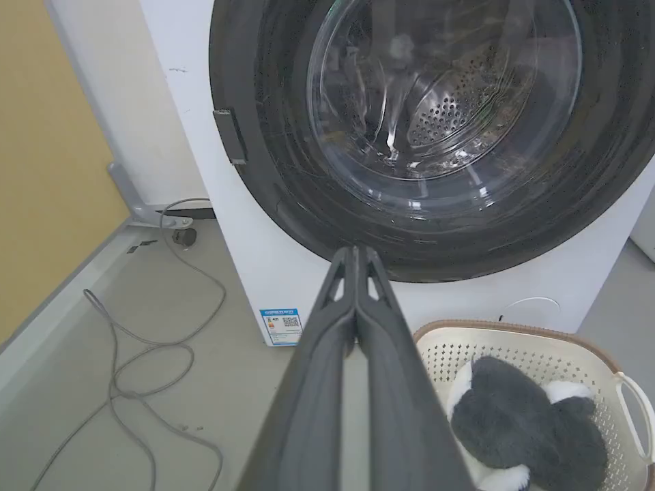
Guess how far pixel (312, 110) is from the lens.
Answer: 40.0 centimeters
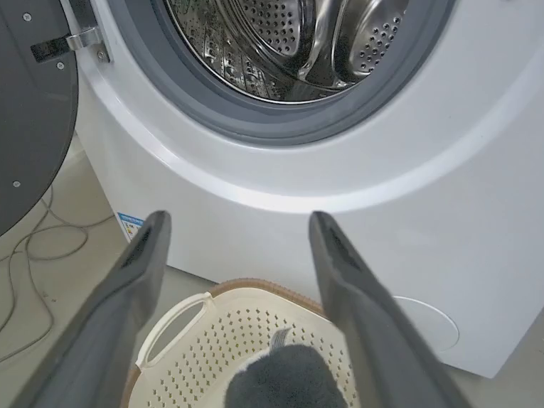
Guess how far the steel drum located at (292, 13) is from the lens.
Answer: 65.7 centimeters
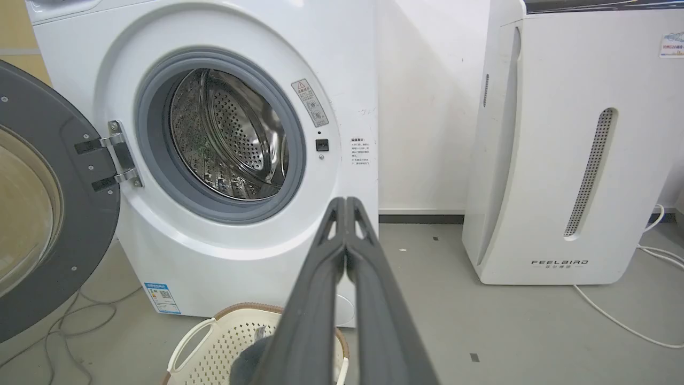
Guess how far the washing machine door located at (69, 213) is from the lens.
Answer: 44.0 centimeters
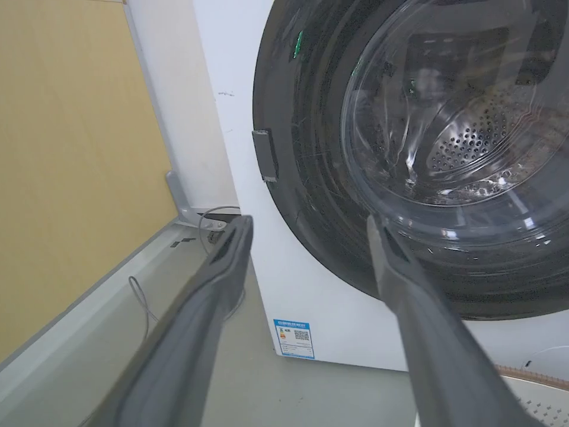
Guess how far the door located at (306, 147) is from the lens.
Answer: 33.6 centimeters
